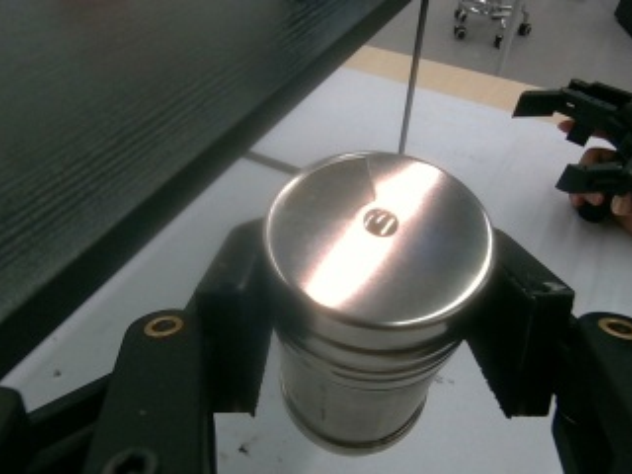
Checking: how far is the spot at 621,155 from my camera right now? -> About 0.351 meters.
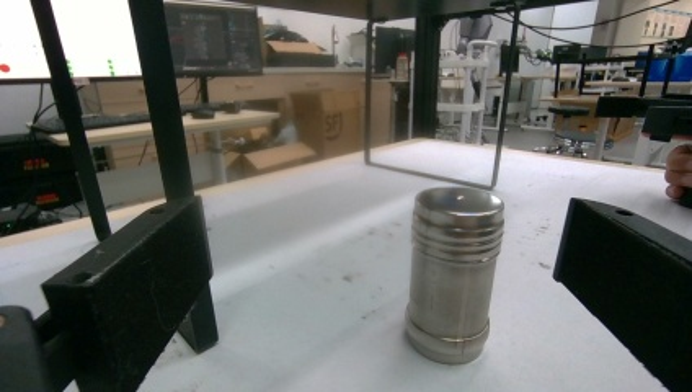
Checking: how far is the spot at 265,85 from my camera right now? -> About 2.700 meters.
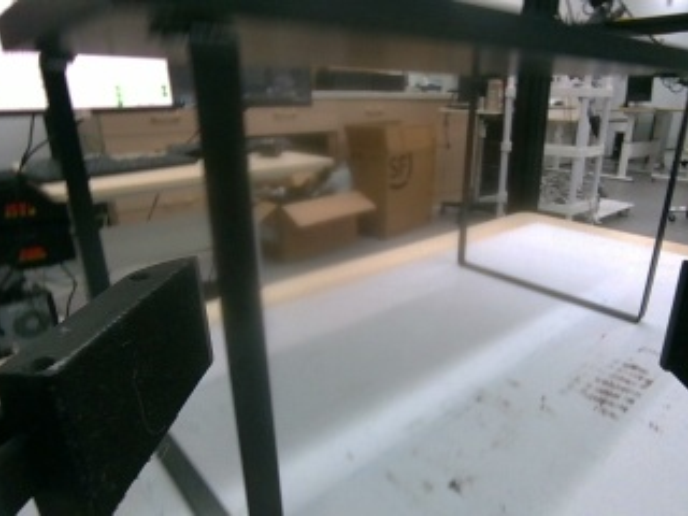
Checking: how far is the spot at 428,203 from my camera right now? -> About 3.111 meters.
